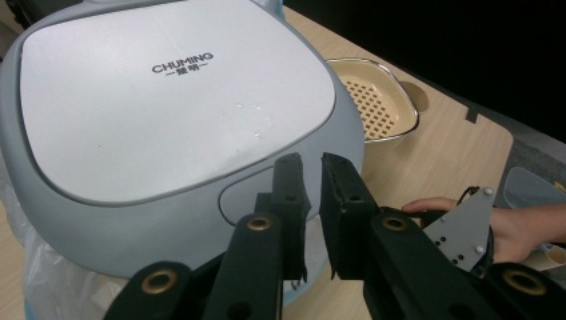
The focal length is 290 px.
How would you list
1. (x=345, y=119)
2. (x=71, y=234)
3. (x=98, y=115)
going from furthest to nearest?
(x=345, y=119) > (x=98, y=115) > (x=71, y=234)

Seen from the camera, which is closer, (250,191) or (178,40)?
(250,191)

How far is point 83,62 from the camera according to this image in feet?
0.541

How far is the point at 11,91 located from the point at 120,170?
0.273 feet

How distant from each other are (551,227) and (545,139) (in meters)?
1.493

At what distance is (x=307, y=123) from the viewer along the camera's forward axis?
165 millimetres

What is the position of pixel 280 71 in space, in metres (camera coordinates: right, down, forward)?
(-0.001, -0.056, 0.183)

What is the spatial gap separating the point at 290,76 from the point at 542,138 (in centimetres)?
179.6

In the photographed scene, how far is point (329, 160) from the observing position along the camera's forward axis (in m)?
0.098

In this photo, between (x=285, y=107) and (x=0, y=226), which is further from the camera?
(x=0, y=226)

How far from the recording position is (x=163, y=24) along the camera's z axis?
19.0 centimetres

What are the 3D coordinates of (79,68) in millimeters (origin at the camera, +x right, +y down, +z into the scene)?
(-115, -52, 162)

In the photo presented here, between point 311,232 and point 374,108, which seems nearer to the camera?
point 311,232

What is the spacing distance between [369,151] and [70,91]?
0.296 metres

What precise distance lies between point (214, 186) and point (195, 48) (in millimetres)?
97

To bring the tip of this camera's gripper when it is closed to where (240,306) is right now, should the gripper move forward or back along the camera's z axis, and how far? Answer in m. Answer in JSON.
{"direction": "back", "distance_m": 0.063}

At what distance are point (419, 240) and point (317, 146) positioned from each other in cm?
10.0

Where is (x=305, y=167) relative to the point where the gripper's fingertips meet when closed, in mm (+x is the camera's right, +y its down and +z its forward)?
(2, -4, 39)

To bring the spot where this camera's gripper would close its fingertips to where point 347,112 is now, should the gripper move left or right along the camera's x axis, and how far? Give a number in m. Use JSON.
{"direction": "right", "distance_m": 0.030}

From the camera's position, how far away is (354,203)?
0.075m

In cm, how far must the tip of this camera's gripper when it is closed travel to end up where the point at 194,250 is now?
5.8

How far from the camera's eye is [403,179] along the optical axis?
0.467 metres

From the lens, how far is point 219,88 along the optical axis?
0.549ft

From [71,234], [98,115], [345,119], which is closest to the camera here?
[71,234]

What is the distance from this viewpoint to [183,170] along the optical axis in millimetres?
138

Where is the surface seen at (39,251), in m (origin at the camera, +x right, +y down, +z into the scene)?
(-0.109, 0.041, 0.128)

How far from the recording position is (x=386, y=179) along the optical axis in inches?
18.19
